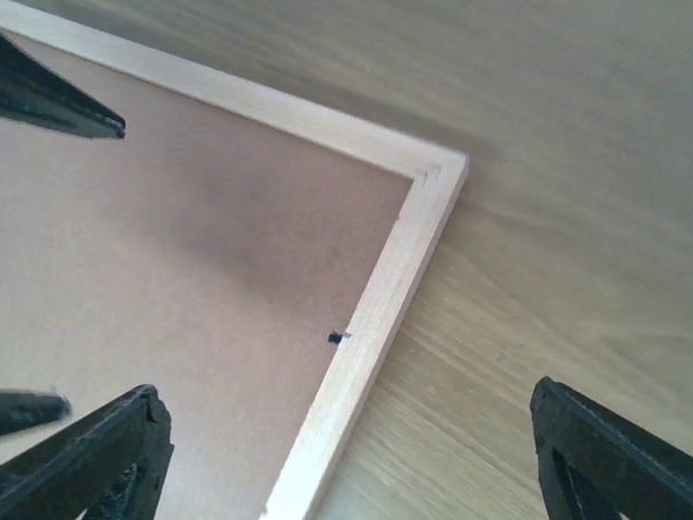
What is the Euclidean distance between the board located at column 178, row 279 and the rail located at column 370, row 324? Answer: About 4.2 in
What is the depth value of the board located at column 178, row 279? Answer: About 9.2 in
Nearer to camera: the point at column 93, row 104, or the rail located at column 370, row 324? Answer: The point at column 93, row 104
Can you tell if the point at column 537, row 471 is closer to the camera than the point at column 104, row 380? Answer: Yes
